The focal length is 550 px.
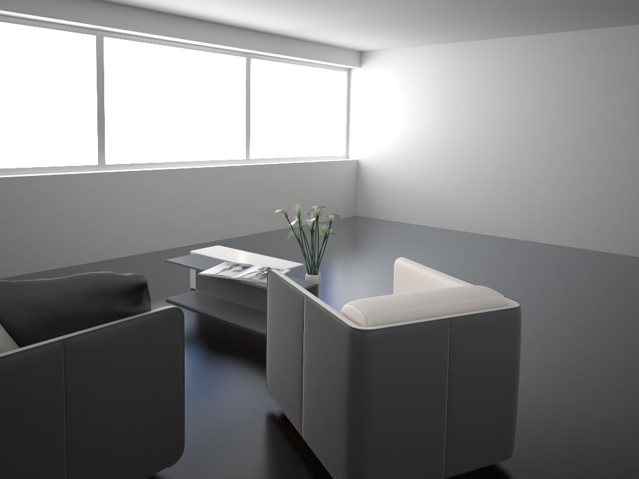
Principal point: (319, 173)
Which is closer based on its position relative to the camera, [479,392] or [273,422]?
[479,392]

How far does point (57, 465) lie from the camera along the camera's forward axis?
5.64 feet

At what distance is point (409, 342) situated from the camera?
1.90 metres

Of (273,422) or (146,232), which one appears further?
(146,232)

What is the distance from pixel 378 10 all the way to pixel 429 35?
160 centimetres

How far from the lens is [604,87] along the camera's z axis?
6.11 metres

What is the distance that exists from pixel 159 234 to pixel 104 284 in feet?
13.5

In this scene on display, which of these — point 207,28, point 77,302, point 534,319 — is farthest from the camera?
point 207,28

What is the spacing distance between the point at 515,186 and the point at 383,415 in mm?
5478

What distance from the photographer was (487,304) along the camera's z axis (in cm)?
210

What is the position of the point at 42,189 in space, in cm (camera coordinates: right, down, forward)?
(-248, 15, 492)

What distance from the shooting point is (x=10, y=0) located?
4.62 meters

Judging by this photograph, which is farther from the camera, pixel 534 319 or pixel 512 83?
pixel 512 83

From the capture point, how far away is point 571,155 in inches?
251

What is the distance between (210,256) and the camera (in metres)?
4.33

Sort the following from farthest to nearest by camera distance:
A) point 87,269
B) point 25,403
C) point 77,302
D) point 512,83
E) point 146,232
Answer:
point 512,83, point 146,232, point 87,269, point 77,302, point 25,403

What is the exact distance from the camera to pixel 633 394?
2813 mm

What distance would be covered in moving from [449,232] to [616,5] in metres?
3.36

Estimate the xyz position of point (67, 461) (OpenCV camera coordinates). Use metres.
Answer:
(-0.80, 0.92, 1.75)

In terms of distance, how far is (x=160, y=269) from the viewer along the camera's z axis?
5112 mm

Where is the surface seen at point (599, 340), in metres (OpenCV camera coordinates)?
(1.80, 1.08, 3.53)

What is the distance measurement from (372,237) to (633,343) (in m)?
3.55

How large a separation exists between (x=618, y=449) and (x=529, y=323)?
5.02 feet
